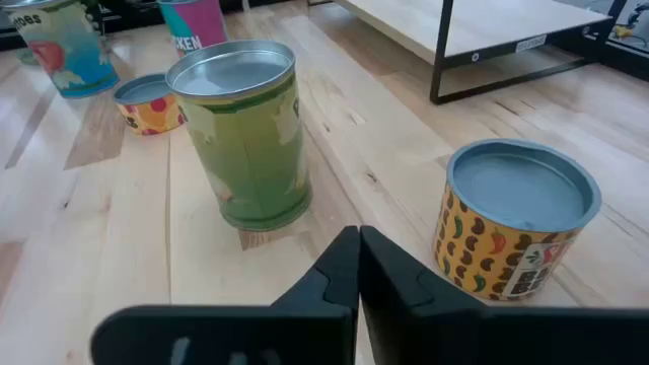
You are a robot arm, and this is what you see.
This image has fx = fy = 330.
Question: To stack the yellow-orange can at x=521, y=201 on top of the yellow-green can at x=239, y=158, which way across the picture must the yellow-orange can at x=521, y=201 be moved, left or right?
Answer: left

Question: If the wrist camera were rolled a half turn about its viewing axis before the shot, which side of the yellow-orange can at x=521, y=201 would the yellow-green can at x=239, y=158 appear on, right or left?
Answer: right

